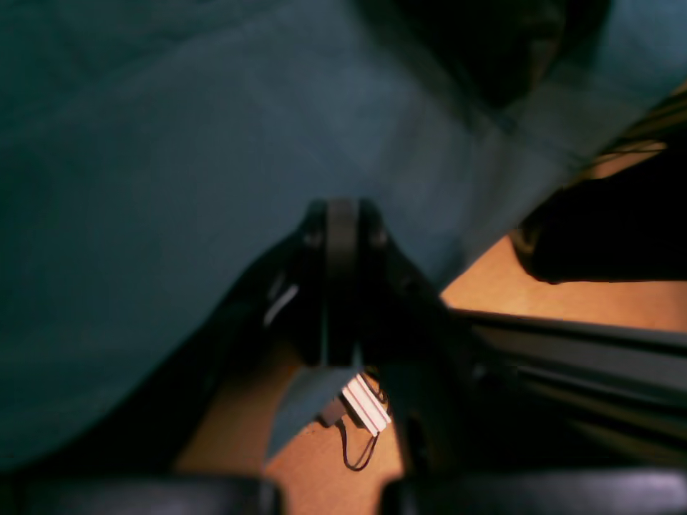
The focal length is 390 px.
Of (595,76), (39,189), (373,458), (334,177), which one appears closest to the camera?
(39,189)

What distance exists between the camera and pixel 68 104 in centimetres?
16.8

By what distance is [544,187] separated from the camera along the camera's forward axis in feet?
0.845

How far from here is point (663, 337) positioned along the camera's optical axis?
0.206 metres

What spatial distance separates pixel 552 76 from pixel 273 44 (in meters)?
0.188

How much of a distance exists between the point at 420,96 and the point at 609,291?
146.2cm

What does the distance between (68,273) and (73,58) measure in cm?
9.4

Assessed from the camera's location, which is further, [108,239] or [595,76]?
[595,76]

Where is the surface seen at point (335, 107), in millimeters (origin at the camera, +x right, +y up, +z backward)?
(-4, 80, -209)

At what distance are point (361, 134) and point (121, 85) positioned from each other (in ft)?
0.383

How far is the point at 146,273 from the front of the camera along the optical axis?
176 mm

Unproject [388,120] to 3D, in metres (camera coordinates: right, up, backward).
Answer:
(0.025, 0.077, -0.219)

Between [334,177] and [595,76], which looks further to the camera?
[595,76]

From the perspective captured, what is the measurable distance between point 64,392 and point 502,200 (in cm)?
25.2

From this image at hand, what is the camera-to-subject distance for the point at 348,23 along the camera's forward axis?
21.2 centimetres

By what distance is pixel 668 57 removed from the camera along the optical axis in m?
0.304

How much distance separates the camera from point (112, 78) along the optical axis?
0.570ft

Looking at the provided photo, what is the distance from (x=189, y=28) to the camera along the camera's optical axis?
0.185 metres

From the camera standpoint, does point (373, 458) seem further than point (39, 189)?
Yes

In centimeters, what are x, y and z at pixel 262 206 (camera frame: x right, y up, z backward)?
(-4.0, 2.5, -19.4)

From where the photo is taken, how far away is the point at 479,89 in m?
0.241

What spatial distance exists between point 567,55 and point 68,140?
0.304 m

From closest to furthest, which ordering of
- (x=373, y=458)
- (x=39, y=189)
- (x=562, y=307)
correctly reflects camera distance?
(x=39, y=189)
(x=373, y=458)
(x=562, y=307)
